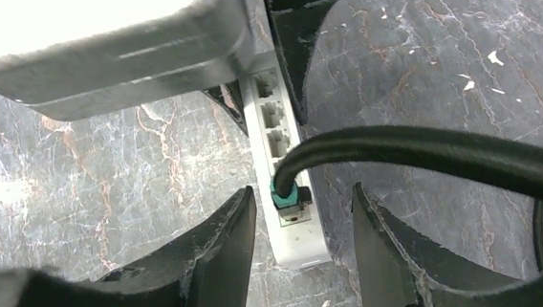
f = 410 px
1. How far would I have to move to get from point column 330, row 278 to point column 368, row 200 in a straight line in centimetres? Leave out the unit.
12.7
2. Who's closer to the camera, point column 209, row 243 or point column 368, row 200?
point column 209, row 243
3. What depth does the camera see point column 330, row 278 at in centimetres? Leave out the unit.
23.5
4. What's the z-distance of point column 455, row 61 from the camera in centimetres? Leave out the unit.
25.4
